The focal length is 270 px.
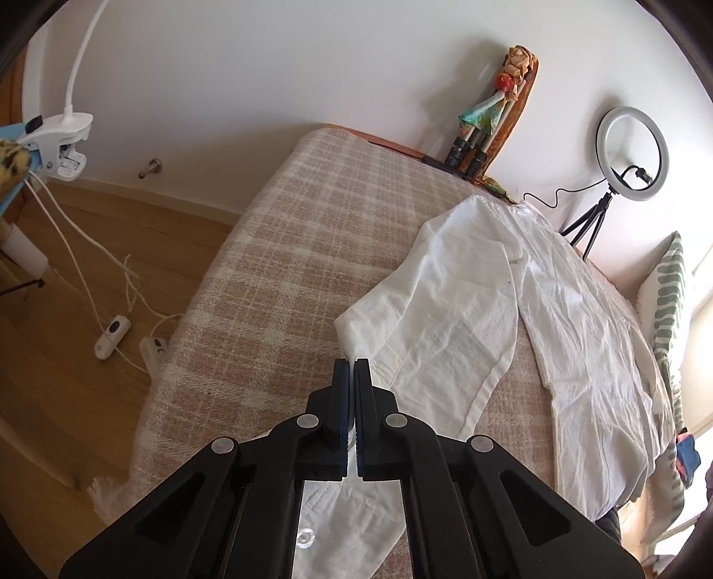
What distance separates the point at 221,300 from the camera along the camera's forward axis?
0.16 metres

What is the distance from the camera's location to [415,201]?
327 mm

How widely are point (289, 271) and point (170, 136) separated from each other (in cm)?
66.1

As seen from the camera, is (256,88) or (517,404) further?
(256,88)

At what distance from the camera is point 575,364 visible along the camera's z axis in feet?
0.72

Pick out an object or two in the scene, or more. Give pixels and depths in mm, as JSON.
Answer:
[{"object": "power strip", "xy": [153, 348], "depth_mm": 399}]

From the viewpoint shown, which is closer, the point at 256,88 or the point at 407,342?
the point at 407,342

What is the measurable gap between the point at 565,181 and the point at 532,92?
0.824ft

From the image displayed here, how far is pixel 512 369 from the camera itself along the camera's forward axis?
19.2 centimetres

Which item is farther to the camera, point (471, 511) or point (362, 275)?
point (362, 275)

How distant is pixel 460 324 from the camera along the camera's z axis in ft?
0.63

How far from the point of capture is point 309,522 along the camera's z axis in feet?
0.31

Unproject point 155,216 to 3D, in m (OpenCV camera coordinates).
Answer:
(-0.572, -0.225, 0.623)

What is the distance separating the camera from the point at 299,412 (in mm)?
132

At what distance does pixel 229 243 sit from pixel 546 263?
440 mm

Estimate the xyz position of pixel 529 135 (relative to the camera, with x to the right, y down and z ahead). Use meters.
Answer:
(0.400, -0.355, 0.441)

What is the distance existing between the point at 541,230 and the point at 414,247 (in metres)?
0.40

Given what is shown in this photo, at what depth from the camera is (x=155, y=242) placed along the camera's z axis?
574 millimetres
